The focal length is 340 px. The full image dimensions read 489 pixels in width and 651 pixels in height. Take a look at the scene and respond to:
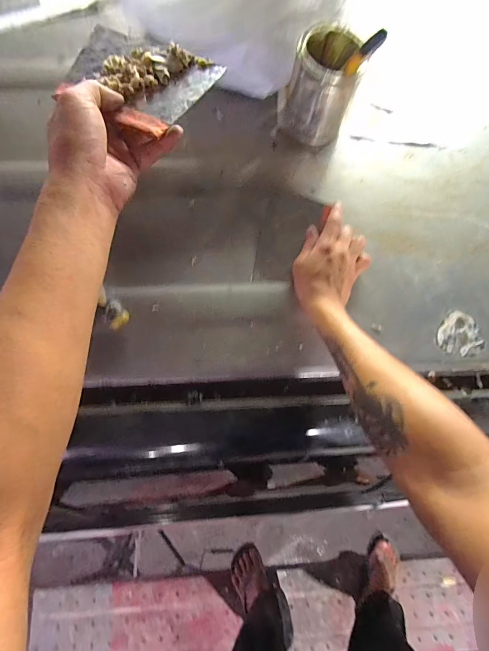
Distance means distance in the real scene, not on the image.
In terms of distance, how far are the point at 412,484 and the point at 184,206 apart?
0.444 m

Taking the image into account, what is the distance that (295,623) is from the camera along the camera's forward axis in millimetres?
1029

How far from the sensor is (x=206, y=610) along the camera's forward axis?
104.5 centimetres

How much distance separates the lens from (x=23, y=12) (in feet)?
1.949

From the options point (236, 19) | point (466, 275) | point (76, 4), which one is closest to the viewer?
point (236, 19)

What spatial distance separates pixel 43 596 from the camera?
1030 mm

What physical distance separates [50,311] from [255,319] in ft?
0.945

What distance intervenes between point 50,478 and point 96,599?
114.5 centimetres

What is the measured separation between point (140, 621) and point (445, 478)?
1191 millimetres

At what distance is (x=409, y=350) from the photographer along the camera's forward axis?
0.493 meters

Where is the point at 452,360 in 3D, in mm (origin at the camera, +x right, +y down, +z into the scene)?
(303, 51, 492)

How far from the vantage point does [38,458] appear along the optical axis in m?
0.210

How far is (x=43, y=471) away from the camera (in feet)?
0.706

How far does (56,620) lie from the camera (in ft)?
3.344

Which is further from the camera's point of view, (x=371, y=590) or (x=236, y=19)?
(x=371, y=590)

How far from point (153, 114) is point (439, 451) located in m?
0.370

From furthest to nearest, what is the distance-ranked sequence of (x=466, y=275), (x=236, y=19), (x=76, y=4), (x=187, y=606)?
(x=187, y=606), (x=76, y=4), (x=466, y=275), (x=236, y=19)

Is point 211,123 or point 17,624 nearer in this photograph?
point 17,624

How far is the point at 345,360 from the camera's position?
366mm

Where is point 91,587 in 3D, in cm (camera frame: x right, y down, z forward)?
(-47.6, 81.6, 105.1)

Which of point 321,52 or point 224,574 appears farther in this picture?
point 224,574

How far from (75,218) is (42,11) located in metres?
0.635

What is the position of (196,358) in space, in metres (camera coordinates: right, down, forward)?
(-0.066, 0.046, 0.464)
